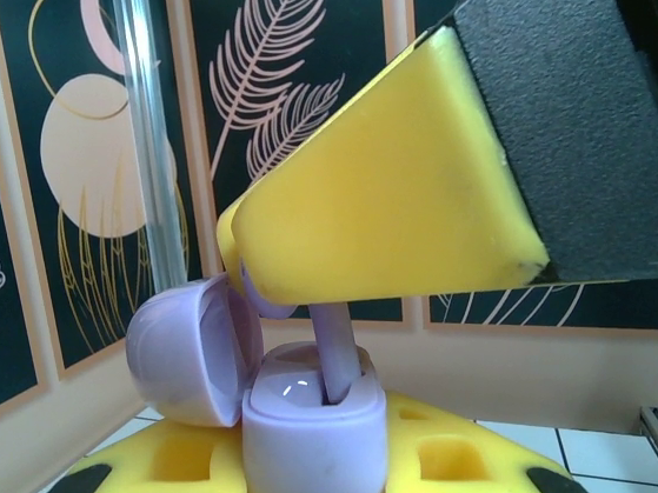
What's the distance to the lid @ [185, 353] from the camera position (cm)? 6.5 centimeters
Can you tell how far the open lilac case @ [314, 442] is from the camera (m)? 0.058 meters
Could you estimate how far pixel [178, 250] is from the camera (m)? 0.819 meters
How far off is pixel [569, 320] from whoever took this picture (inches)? 25.7 inches
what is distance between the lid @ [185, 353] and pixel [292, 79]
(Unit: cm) 69.7 centimeters
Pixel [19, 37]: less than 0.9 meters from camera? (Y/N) Y
